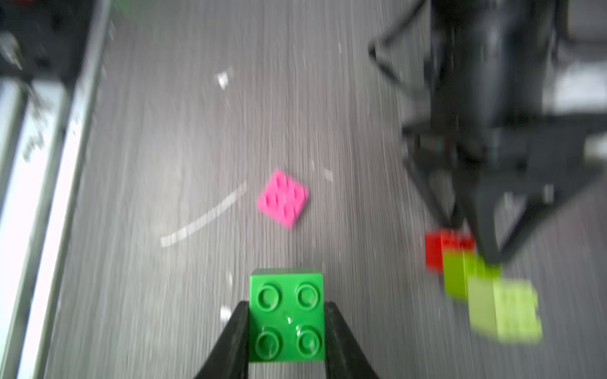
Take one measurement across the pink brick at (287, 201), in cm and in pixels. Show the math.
Physical span ≈ 3.4 cm
Edges: (264, 187), (302, 210)
Span in pixels = √((302 - 264)² + (210 - 187)²) = 44 px
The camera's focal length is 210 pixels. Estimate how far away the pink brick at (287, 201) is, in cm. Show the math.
Depth = focal length × physical span / span in pixels = 210 × 3.4 / 44 = 16.2 cm
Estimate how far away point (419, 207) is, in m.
0.205
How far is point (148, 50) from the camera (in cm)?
19.1
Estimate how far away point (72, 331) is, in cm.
14.8
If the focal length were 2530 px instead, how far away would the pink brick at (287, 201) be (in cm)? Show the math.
Depth = focal length × physical span / span in pixels = 2530 × 3.4 / 44 = 195.5 cm
